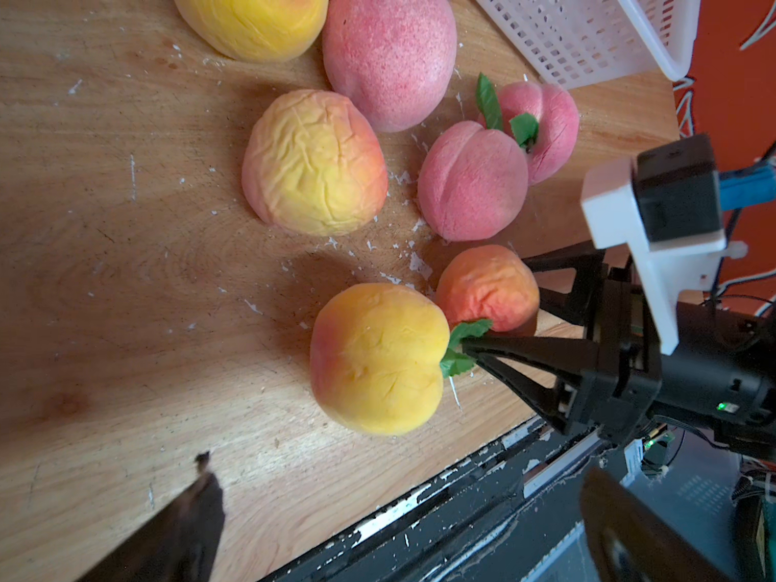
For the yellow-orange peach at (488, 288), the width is 6.1 centimetres.
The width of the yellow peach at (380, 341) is 6.7 centimetres.
